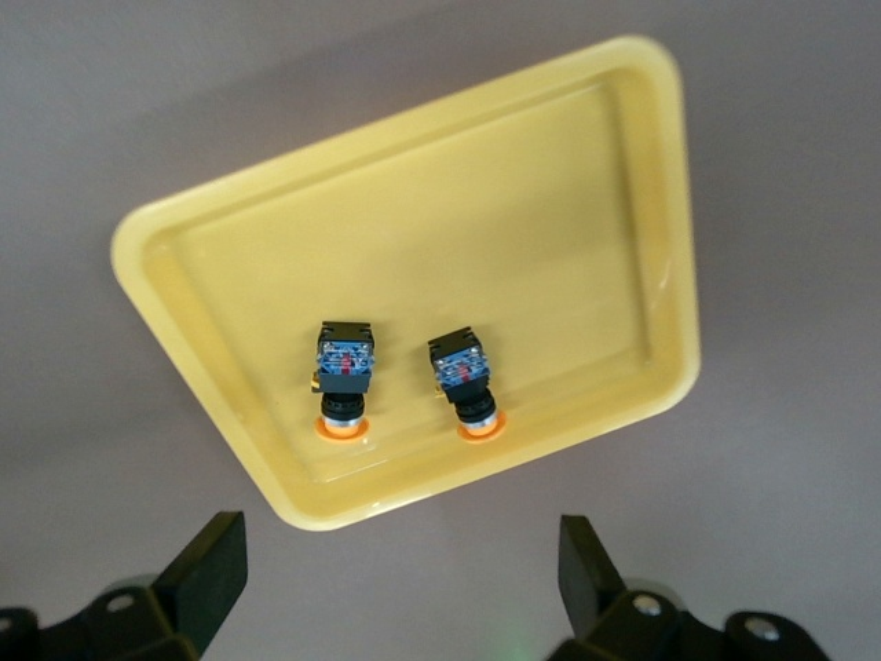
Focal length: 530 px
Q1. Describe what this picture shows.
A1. Two small black and blue devices with orange ends lie in a yellow tray on a grey surface, with two dark gripper fingers at the bottom of the view.

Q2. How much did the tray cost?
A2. Can't tell from the photo.

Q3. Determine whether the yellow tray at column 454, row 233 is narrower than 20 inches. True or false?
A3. True.

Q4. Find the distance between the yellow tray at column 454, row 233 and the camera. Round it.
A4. 14 inches.

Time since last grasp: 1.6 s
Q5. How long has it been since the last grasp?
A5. It has been 1.6 seconds since the last grasp.

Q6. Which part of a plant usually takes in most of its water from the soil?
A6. The roots take in most of a plant's water.

